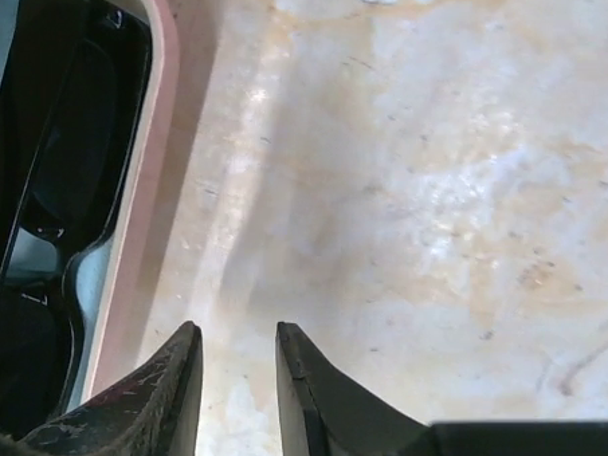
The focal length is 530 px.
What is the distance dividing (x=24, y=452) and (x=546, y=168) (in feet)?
0.46

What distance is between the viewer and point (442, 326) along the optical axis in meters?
0.16

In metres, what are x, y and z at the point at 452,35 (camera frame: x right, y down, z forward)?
(0.036, -0.047, 0.135)

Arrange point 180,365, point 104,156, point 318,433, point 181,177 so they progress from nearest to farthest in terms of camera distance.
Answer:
point 318,433, point 180,365, point 104,156, point 181,177

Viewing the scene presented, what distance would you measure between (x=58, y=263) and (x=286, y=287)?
0.220 ft

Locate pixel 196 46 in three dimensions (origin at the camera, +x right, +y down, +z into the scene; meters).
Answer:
(-0.029, -0.048, 0.141)

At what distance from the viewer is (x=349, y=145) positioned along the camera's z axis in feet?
0.48

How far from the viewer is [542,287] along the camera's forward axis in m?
0.15

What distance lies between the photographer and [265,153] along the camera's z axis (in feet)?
0.49

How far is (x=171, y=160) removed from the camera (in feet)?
0.50

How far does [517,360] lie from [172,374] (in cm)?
11.1

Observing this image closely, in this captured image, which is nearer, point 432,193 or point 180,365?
point 180,365

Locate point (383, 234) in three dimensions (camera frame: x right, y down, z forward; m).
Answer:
(0.022, 0.002, 0.154)

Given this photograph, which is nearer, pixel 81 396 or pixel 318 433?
pixel 318 433

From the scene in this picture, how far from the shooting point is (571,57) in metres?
0.13

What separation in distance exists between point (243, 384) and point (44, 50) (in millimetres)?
118

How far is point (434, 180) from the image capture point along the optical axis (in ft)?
0.48

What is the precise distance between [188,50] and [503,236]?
0.10 metres

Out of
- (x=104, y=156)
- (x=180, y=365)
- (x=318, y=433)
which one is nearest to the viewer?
(x=318, y=433)

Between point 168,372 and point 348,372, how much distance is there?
0.273ft

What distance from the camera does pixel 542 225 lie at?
0.488 ft

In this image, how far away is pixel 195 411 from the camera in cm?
13.4

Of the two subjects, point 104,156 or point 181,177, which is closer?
point 104,156
